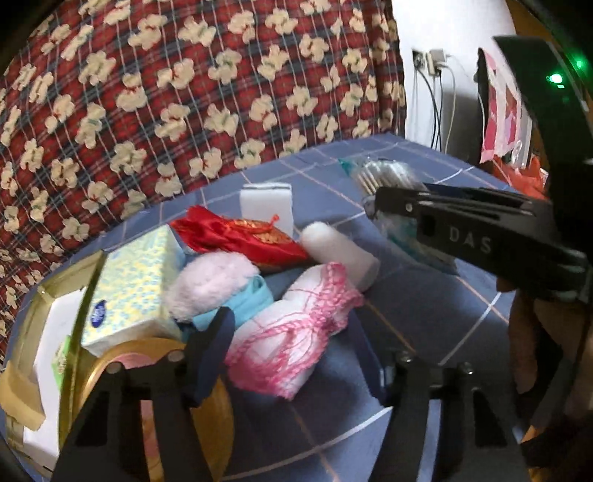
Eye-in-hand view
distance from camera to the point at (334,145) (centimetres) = 49.5
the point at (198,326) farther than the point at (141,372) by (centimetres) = 7.5
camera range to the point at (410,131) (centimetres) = 60.4
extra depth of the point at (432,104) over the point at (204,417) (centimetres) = 47.2
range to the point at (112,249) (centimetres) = 31.5
